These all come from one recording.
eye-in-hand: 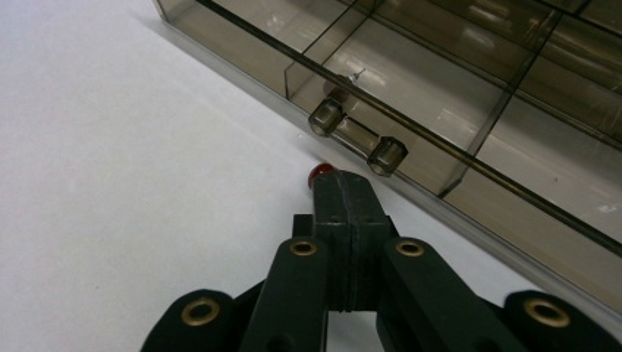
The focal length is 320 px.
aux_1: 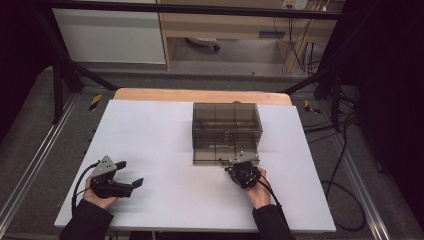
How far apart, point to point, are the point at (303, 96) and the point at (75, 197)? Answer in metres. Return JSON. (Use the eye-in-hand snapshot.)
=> {"value_m": 0.091}
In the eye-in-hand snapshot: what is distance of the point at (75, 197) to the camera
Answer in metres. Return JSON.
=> {"value_m": 0.114}
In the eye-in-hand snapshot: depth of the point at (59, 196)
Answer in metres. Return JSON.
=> {"value_m": 0.114}
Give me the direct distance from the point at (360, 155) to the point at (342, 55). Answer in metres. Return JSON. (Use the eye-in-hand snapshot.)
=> {"value_m": 0.055}
